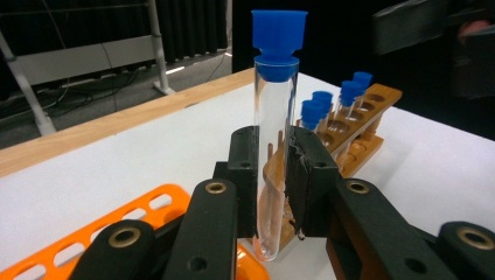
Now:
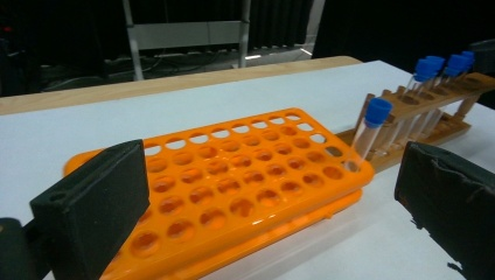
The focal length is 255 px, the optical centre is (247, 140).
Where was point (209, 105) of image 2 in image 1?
[67, 186]
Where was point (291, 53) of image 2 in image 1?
[215, 58]
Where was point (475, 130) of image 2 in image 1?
[389, 140]
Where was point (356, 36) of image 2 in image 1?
hidden
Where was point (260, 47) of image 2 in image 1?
[182, 57]
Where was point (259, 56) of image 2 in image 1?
[183, 68]
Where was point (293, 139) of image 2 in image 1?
hidden
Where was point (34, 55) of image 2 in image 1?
out of view
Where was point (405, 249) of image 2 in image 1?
out of view
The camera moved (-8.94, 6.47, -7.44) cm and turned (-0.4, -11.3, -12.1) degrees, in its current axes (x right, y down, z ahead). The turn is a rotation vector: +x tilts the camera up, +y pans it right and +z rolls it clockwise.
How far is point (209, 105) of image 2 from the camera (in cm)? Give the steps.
In image 1: (67, 186)
Lens distortion: small
Corrected for the turn = (67, 186) rotated by (0.4, 11.3, 12.1) degrees = (129, 150)
Parallax in x = 129 - 209 = -80 px
Pixels from centre = 129 - 247 = -118 px
Depth = (focal length * move right - pixels from centre * move ahead) / parallax = (255 * (-8.94) - (-118) * (-7.44)) / (-80) = (-2279.7 - 877.92) / (-80) = -3157.62 / (-80) = 39.5 cm
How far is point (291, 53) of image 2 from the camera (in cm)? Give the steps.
In image 1: (215, 58)
Lens distortion: small
Corrected for the turn = (215, 58) rotated by (0.4, 11.3, 12.1) degrees = (283, 56)
Parallax in x = 283 - 291 = -8 px, too small to triangulate
Depth by eye ≈ 249.5 cm
